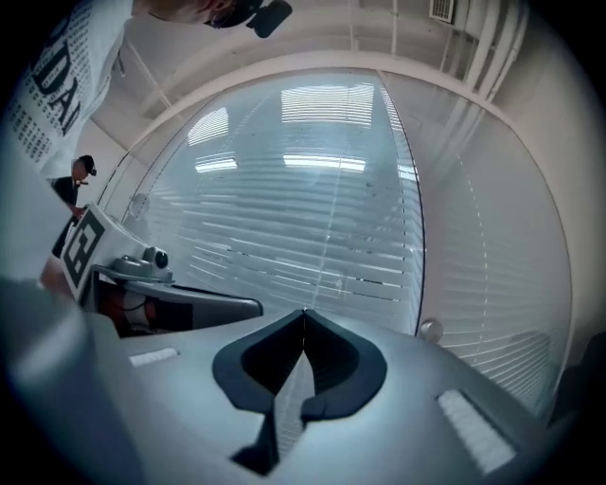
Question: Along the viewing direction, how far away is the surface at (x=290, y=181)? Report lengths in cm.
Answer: 28.4 cm.

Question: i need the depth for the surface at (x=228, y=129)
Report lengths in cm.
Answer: 42.4 cm.

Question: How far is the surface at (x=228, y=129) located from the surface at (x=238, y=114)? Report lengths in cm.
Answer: 12.6 cm.

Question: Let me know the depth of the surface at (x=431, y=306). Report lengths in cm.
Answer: 15.0 cm.

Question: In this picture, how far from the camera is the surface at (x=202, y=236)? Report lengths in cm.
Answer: 28.0 cm.

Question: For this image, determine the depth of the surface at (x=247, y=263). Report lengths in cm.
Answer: 24.1 cm.

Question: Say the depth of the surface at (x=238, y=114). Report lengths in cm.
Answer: 46.3 cm.

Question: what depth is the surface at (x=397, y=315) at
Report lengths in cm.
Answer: 17.1 cm.

